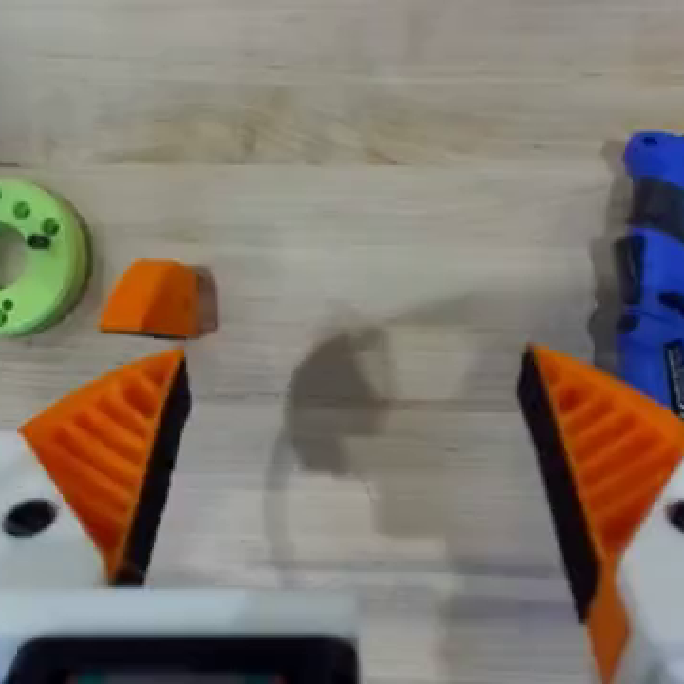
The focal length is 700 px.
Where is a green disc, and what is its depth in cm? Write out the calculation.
Pixel: (0, 206)
Edge pixels: (5, 179), (5, 335)
Span in the image = 335 - 179 = 156 px
Actual span ~ 8.6 cm
Distance from the camera = focal length * actual span / span in the image = 700 * 8.6 / 156 = 38.6 cm
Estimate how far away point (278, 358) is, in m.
0.392
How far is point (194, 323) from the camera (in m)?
0.377
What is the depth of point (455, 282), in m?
0.388
